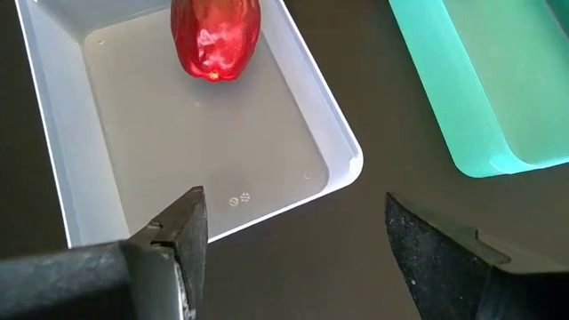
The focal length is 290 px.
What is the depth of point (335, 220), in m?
0.253
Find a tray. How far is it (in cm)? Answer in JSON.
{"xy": [155, 132], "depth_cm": 26.6}
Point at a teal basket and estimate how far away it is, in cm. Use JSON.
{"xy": [489, 44], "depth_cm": 31.0}
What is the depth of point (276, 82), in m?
0.285
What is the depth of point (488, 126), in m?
0.209
